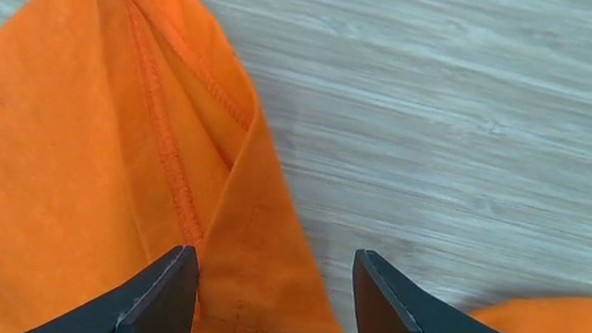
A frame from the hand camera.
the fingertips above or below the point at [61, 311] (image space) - above
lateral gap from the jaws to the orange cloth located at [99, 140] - left: 60 mm
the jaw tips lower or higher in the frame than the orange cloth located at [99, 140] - lower
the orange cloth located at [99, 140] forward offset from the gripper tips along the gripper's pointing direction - 48 mm
